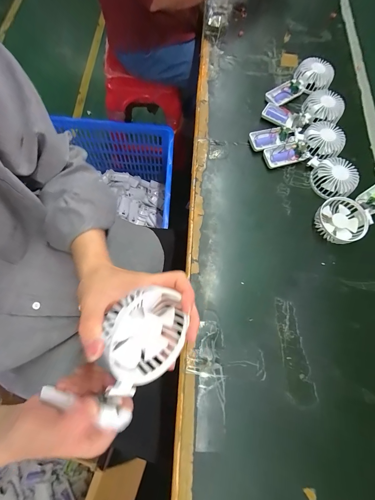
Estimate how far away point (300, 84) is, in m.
0.536
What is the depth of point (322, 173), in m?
0.475
